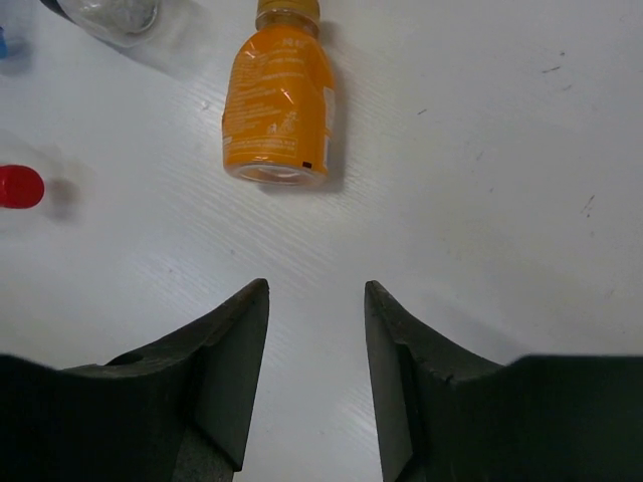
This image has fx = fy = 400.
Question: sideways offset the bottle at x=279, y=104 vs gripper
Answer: About 2.3 cm to the left.

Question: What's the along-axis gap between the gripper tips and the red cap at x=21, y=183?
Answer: 12.5 cm along the approach axis.

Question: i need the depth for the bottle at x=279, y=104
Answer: Its depth is about 21.7 cm.

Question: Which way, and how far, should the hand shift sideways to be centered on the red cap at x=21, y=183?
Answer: Probably 21.4 cm to the left.

